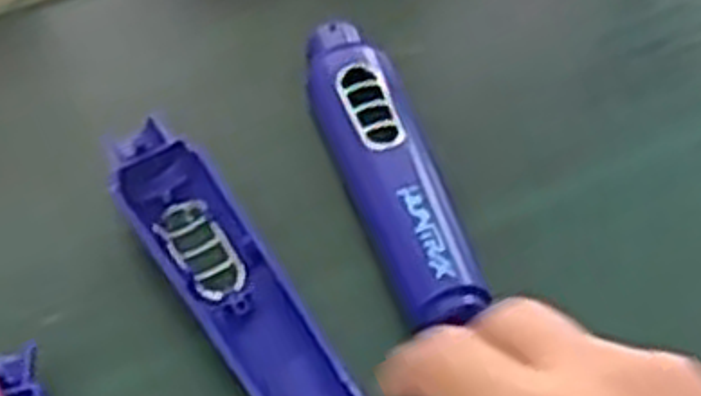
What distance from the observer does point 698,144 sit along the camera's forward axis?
1.826 ft

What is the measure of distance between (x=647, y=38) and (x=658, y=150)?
58mm

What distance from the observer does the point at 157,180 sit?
0.532 m

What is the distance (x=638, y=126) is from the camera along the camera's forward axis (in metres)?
0.566

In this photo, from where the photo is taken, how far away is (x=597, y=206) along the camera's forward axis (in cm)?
55.6

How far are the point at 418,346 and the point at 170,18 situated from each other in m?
0.293

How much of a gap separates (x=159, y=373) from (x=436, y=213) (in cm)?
12.1

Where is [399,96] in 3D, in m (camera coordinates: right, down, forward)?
(0.020, -0.043, 0.547)

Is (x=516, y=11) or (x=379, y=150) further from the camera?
(x=516, y=11)

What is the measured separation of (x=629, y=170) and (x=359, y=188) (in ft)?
0.400

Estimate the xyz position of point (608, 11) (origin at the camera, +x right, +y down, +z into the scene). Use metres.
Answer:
(0.120, -0.087, 0.602)

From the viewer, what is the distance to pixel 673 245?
0.552 metres

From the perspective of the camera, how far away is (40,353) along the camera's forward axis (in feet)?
1.616

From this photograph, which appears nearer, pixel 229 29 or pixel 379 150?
pixel 379 150

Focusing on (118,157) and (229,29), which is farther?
(229,29)

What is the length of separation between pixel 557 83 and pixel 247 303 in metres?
0.185

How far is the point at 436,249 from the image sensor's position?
483mm

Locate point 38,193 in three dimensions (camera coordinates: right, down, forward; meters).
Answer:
(-0.133, -0.002, 0.562)

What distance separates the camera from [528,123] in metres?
0.581

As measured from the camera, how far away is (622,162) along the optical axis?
1.842ft

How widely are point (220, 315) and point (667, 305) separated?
0.193m
